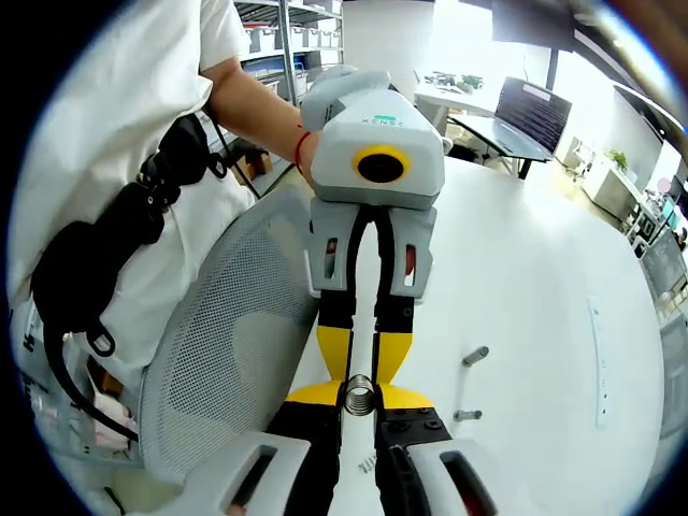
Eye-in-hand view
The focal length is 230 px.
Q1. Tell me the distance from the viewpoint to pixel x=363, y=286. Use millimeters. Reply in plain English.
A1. Pixel x=363, y=286 lies at roughly 364 mm from the camera.

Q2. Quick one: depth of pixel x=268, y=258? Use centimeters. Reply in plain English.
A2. The range from the camera to pixel x=268, y=258 is 30.7 cm.

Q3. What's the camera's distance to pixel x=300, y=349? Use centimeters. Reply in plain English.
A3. Measured from the camera, pixel x=300, y=349 is 33.9 cm away.

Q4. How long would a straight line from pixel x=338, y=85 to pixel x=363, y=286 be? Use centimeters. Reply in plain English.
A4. Pixel x=363, y=286 lies at a distance from pixel x=338, y=85 of about 29.8 cm.

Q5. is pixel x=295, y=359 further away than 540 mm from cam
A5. no

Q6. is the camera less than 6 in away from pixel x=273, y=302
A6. no

